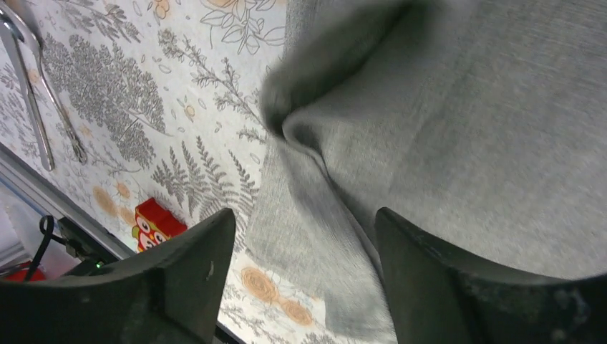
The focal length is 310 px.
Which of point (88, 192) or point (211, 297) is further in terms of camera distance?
point (88, 192)

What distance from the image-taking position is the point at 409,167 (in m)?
0.157

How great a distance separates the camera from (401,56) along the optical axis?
135 millimetres

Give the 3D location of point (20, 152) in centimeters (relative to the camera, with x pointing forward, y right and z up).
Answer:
(41.1, -38.4, 3.1)

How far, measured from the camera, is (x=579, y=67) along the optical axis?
110 mm

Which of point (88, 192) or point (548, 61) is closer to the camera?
point (548, 61)

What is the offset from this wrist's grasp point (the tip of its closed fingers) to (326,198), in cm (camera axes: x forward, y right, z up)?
(3.7, 1.2, 0.4)

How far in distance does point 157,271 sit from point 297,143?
110 mm

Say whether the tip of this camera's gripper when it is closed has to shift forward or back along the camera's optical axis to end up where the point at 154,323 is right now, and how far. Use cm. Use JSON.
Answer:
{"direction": "back", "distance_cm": 7.5}

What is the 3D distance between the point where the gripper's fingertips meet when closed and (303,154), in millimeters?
41

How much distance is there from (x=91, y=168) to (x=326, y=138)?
292 millimetres

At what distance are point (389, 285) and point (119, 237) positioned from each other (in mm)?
368

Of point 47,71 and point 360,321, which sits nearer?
point 360,321

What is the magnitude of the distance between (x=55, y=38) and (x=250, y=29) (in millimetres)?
203

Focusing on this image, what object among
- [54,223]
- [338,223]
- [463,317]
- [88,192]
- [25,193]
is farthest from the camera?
[25,193]

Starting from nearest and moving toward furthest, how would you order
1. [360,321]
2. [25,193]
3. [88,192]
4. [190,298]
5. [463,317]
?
[463,317], [190,298], [360,321], [88,192], [25,193]

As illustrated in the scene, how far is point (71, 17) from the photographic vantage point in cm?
23.3

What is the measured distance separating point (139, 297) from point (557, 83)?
151mm

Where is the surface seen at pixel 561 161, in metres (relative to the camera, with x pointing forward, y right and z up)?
(0.125, 0.104, 0.006)

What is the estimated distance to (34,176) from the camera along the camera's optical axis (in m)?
0.427

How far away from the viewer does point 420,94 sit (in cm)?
13.8

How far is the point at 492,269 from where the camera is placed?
0.242ft

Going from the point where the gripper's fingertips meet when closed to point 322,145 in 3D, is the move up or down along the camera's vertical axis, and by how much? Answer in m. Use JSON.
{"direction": "up", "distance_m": 0.035}

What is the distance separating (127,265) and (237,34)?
0.135m

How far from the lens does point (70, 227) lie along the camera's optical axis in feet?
1.406

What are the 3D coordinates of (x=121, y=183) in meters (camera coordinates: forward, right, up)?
(0.313, -0.188, -0.008)

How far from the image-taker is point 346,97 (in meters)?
0.152
